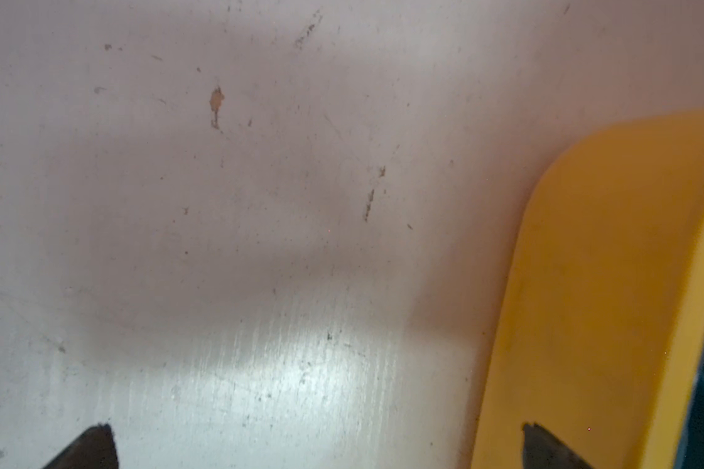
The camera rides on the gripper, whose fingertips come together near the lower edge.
can u tell if the shallow yellow storage box @ x=634, y=208 is left or right of gripper
Answer: Right.
Distance the end effector must still advance to draw even with the shallow yellow storage box @ x=634, y=208, in cm?
Answer: 2.6 centimetres.
Up or down from the gripper's aim in the wrist cam: how far to the shallow yellow storage box @ x=634, y=208, in cm?
Answer: 4.5 centimetres up.
